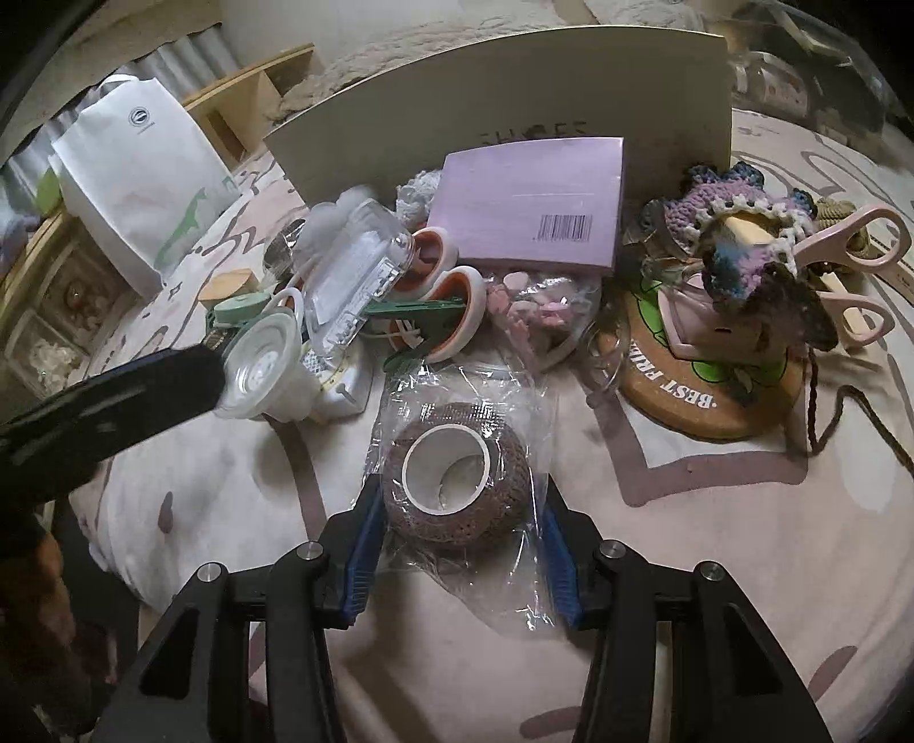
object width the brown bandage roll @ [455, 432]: 0.046 m
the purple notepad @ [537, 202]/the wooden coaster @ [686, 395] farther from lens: the purple notepad
